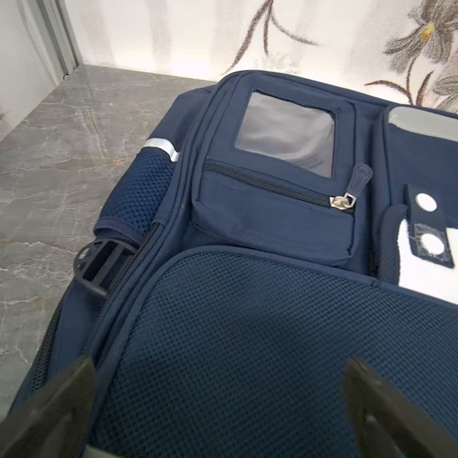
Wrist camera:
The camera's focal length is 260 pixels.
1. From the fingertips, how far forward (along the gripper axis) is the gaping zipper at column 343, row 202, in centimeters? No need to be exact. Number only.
11
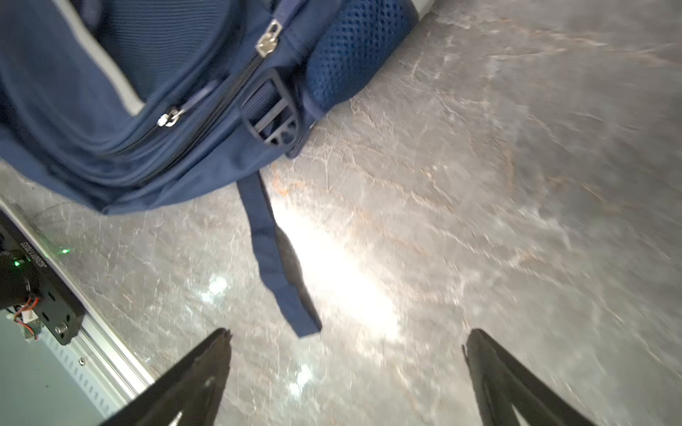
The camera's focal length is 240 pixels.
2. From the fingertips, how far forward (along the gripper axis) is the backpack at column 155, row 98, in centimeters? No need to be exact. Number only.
11
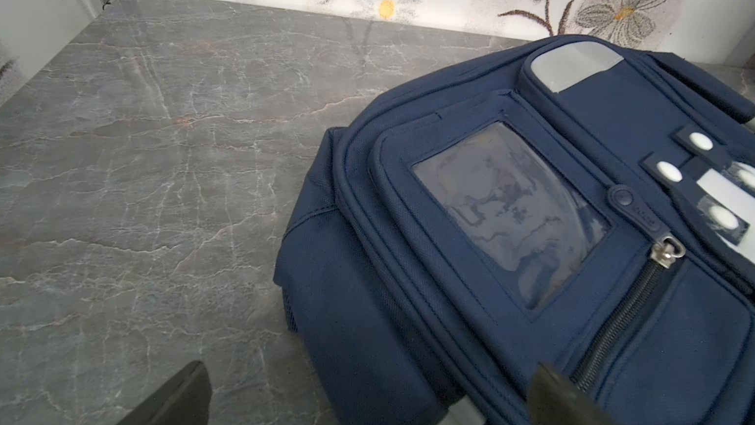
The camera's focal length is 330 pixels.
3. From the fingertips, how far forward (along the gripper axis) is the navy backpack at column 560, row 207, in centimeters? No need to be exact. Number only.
8
